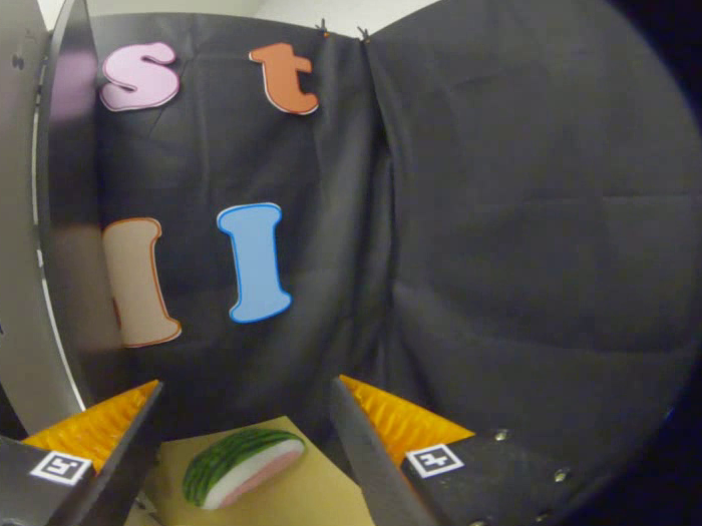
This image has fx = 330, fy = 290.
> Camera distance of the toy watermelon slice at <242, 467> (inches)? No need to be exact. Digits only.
18
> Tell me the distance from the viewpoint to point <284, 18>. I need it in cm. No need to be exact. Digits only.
137
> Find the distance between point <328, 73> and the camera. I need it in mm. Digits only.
819
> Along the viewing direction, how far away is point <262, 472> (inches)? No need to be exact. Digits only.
19
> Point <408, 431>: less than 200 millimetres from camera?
yes
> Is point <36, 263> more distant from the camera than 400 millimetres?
no
